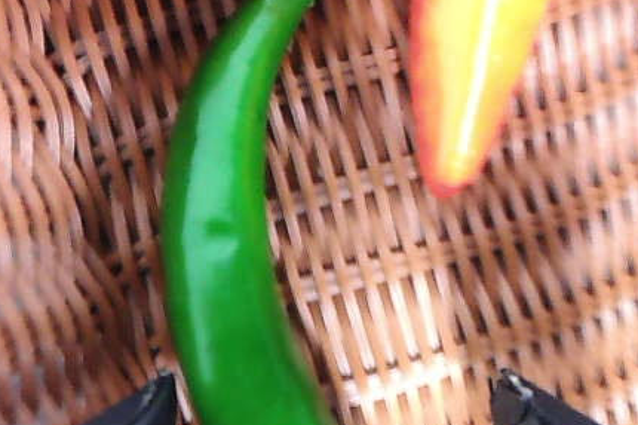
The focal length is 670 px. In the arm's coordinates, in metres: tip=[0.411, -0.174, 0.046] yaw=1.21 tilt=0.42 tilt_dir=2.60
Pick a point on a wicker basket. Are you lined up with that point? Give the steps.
Wicker basket: pixel (620, 198)
Spot straight below the gripper: (334, 391)
Gap right in the image ≈ 0.074 m
Gap up in the image ≈ 0.043 m
Image right, in the arm's axes = (cos(yaw), sin(yaw)) = (cos(1.21), sin(1.21)) = (0.353, 0.936)
Image up, in the arm's axes = (-sin(yaw), cos(yaw)) = (-0.936, 0.353)
Move = gap right × image right + gap up × image up = 0.074 × (0.353, 0.936) + 0.043 × (-0.936, 0.353) = (-0.014, 0.084) m
Target = tip + move = (0.411, -0.174) + (-0.014, 0.084) = (0.397, -0.090) m
Distance to move = √((-0.014)² + 0.084²) = 0.085 m
Lined up (within 0.02 m)? 0.085 ≥ 0.02, so no
